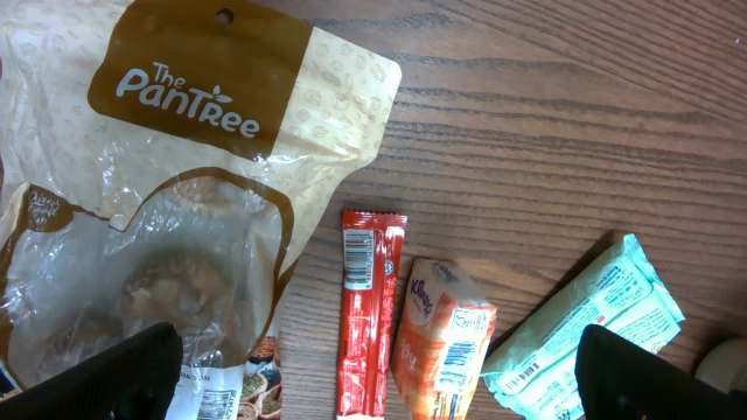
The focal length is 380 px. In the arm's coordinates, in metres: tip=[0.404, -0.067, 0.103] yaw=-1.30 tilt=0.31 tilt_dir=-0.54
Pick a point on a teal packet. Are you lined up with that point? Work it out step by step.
Teal packet: pixel (615, 298)
Going straight down, the gripper lands at: (324, 225)
Gap right in the image ≈ 0.169 m
Gap up in the image ≈ -0.047 m
Image right, in the arm's axes = (cos(yaw), sin(yaw)) = (cos(-1.30), sin(-1.30)) = (0.267, -0.964)
Image up, in the arm's axes = (-sin(yaw), cos(yaw)) = (0.964, 0.267)
Move = gap right * image right + gap up * image up = 0.169 * (0.267, -0.964) + (-0.047) * (0.964, 0.267) = (0.000, -0.175) m
Target = tip + move = (0.404, -0.067) + (0.000, -0.175) = (0.404, -0.242) m
Length of the move = sqrt(0.000^2 + (-0.175)^2) = 0.175 m
Lined up (within 0.02 m)? 0.175 >= 0.02, so no
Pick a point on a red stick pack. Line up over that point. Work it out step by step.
Red stick pack: pixel (371, 229)
Going straight down, the gripper lands at: (324, 225)
Gap right in the image ≈ 0.023 m
Gap up in the image ≈ -0.001 m
Image right, in the arm's axes = (cos(yaw), sin(yaw)) = (cos(-1.30), sin(-1.30)) = (0.267, -0.964)
Image up, in the arm's axes = (-sin(yaw), cos(yaw)) = (0.964, 0.267)
Move = gap right * image right + gap up * image up = 0.023 * (0.267, -0.964) + (-0.001) * (0.964, 0.267) = (0.005, -0.022) m
Target = tip + move = (0.404, -0.067) + (0.005, -0.022) = (0.409, -0.089) m
Length of the move = sqrt(0.005^2 + (-0.022)^2) = 0.023 m
Lined up to begin with (within 0.02 m)? 0.023 >= 0.02, so no
